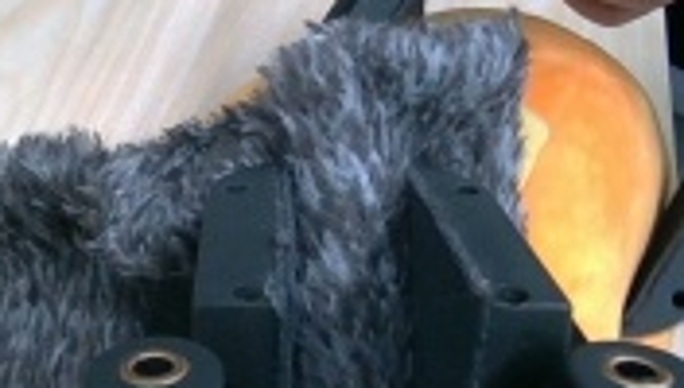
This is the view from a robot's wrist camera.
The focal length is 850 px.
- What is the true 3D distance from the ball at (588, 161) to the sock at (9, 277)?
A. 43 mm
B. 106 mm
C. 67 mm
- B. 106 mm
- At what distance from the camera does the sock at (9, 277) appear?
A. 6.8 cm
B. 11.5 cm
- B. 11.5 cm
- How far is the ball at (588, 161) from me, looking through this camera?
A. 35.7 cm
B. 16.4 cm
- B. 16.4 cm
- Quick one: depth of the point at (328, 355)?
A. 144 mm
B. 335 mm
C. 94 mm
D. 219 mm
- C. 94 mm
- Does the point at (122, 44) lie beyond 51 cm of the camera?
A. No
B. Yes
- A. No
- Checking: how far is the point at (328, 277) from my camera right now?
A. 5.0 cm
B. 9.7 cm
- B. 9.7 cm
